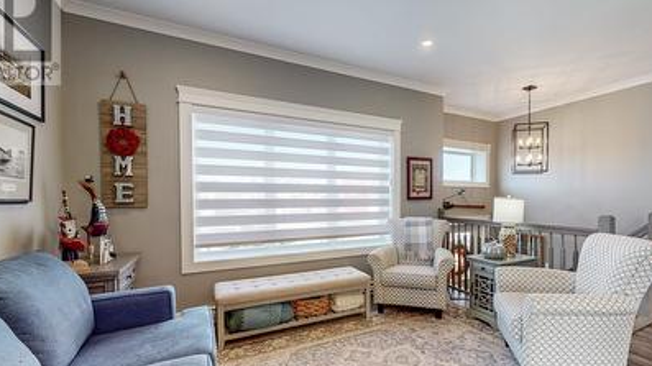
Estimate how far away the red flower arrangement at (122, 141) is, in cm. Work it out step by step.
Opposite edges: (104, 141), (141, 141)
Physical size ≈ 30.2 cm
Size in the image = 141 - 104 = 37 px
Focal length ≈ 330 px
Depth = focal length · physical size / size in the image = 330 · 30.2 / 37 = 269.4 cm
